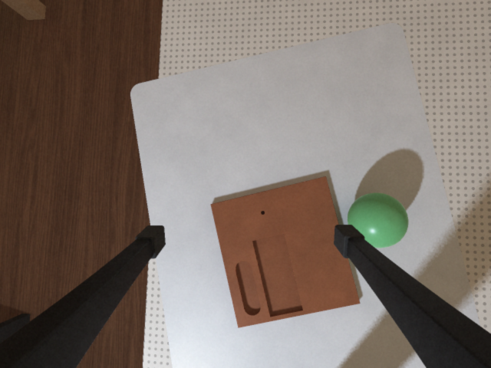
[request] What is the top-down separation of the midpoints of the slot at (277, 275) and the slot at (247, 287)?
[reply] approximately 44 mm
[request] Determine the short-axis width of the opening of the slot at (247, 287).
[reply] approximately 23 mm
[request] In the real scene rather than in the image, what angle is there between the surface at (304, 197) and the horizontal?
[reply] approximately 0 degrees
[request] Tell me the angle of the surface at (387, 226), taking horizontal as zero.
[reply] approximately 9 degrees
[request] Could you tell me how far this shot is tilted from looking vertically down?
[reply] approximately 7 degrees
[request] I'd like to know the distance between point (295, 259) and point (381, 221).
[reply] approximately 119 mm
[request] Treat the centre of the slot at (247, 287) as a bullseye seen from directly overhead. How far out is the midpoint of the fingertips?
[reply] approximately 98 mm
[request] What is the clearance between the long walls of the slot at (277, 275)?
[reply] approximately 44 mm
